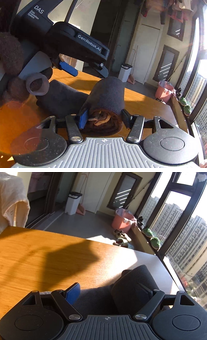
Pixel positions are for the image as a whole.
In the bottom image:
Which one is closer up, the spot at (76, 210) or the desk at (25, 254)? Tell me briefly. I'd say the desk at (25, 254).
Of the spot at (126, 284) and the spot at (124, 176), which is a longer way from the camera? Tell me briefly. Farther: the spot at (124, 176)
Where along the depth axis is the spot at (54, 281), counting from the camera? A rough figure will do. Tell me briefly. About 0.2 meters.
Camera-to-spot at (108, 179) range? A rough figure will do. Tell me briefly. Somewhere near 1.9 meters.
